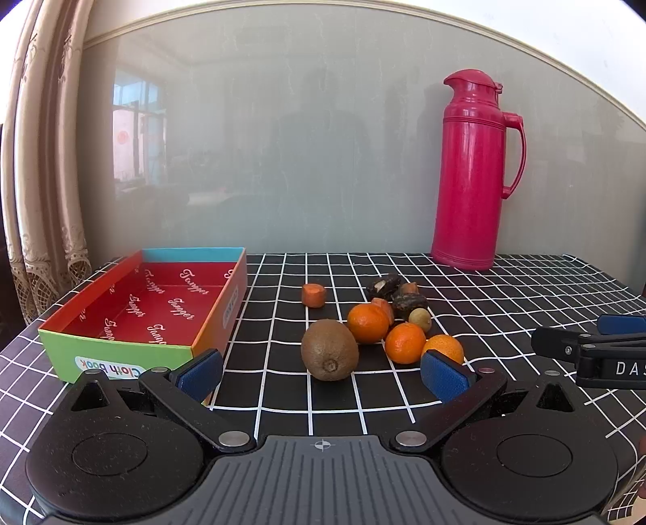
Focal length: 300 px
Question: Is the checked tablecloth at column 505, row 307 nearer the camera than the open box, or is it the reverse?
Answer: the open box

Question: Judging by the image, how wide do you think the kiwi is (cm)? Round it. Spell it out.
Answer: five centimetres

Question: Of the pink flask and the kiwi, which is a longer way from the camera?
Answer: the pink flask

